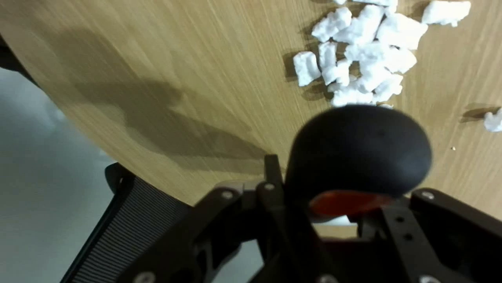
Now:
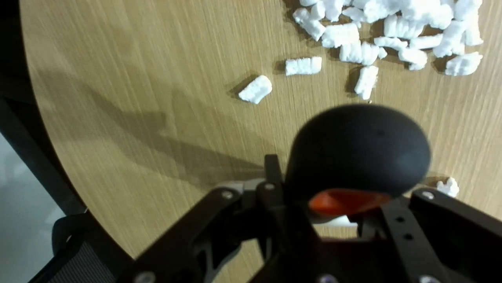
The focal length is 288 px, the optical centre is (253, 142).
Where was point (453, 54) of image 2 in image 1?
out of view
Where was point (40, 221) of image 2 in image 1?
[93, 154]
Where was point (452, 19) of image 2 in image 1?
out of view
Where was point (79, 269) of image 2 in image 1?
[137, 205]
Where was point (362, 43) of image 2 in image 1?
out of view
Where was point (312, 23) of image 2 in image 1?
out of view
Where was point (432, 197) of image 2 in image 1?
on the gripper
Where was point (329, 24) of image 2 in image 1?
out of view
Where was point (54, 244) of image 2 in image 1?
[110, 187]
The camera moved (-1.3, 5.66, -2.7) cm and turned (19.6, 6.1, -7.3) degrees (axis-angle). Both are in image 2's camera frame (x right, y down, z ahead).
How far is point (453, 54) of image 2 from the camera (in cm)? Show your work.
In image 1: out of view, so can't triangulate
Depth ≈ 25.3 cm
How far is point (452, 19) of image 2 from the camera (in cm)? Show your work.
In image 1: out of view, so can't triangulate
Depth ≈ 23.6 cm
